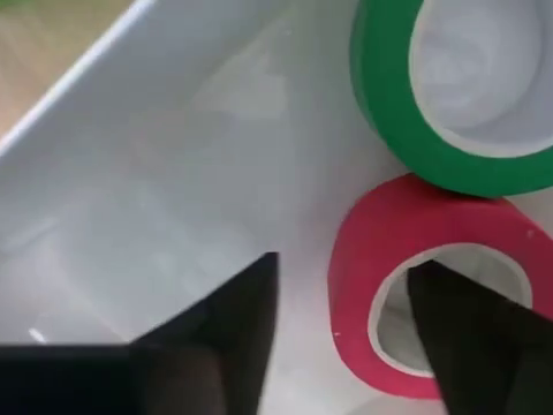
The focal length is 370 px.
> what's the real distance point column 296, row 198 to point column 37, row 59
Give it in cm.
8.0 centimetres
> I'd like to know the distance between point column 269, row 299 and point column 21, row 61. Give it in cm.
9.3 centimetres
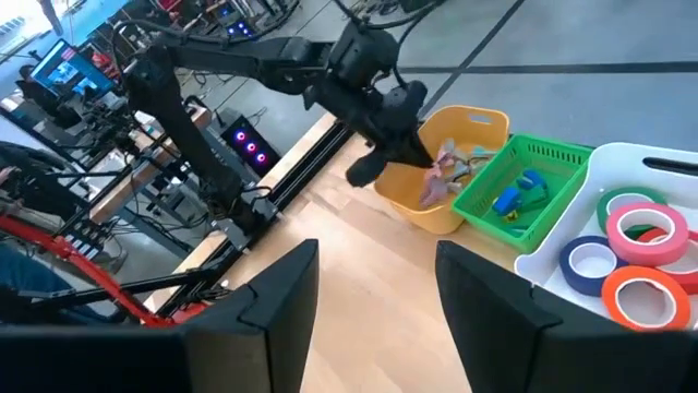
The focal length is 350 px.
> what's the real distance point column 483, row 87 to point column 279, row 66
Give it in cm.
193.9 centimetres
> I'd like to know the distance between point column 160, row 155 and point column 288, row 104. Give it in cm.
201.7 centimetres
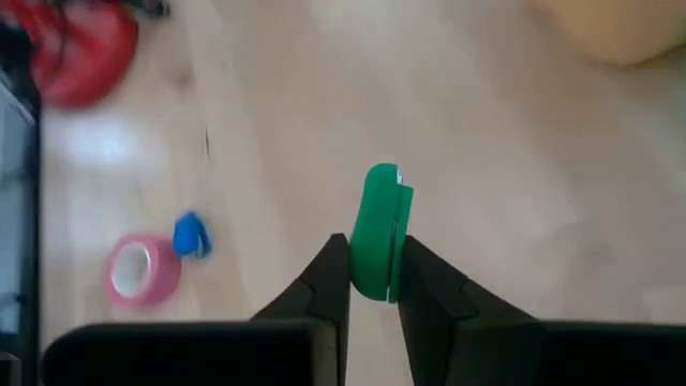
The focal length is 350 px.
> what's the real distance point column 145, row 206 to point column 582, row 29
Give it in cm.
38.4 centimetres
> I'd like to know the distance between point column 137, row 109 and point column 579, row 43. Give it in cm.
41.6 centimetres
